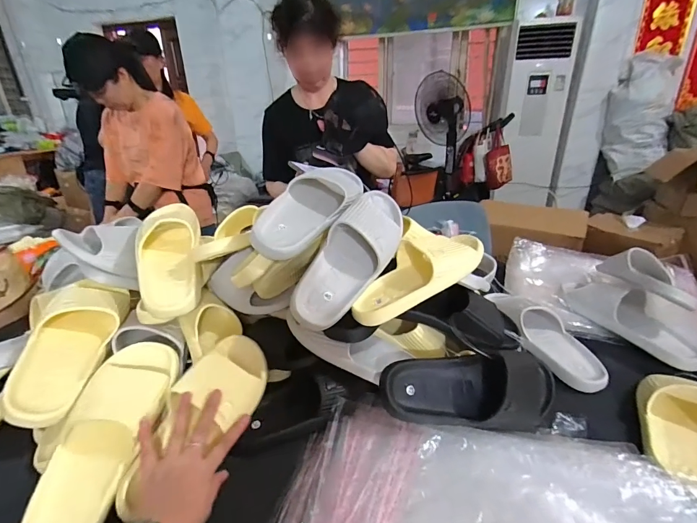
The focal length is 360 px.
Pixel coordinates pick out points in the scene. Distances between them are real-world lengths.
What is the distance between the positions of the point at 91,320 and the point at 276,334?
0.950 ft

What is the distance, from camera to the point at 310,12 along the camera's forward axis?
96.7 cm

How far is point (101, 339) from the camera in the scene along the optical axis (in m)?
0.563

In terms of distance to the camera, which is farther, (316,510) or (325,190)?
(325,190)

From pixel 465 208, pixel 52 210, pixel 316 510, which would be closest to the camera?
pixel 316 510

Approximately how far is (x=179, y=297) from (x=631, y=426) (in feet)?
2.382

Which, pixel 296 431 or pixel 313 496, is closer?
pixel 313 496

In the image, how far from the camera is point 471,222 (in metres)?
1.714

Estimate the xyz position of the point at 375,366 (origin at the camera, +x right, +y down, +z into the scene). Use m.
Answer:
(0.044, 0.173, 0.591)

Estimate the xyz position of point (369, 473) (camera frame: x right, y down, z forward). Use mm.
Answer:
(28, 273, 464)

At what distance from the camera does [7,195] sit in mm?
1863

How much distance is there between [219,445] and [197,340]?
179 mm

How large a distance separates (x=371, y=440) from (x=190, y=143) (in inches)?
54.57

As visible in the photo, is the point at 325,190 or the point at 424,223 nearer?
the point at 325,190

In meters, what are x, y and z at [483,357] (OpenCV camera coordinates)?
(0.200, 0.142, 0.535)

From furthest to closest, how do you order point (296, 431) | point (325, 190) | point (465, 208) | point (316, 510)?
point (465, 208)
point (325, 190)
point (296, 431)
point (316, 510)

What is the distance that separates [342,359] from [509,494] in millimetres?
275

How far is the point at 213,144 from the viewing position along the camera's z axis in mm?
1982

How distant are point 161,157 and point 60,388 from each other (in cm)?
110.4

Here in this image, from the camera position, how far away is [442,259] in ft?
1.810

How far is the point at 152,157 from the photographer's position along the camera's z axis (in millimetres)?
1374

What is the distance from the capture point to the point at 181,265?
59.8cm

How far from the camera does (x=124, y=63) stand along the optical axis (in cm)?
126.2
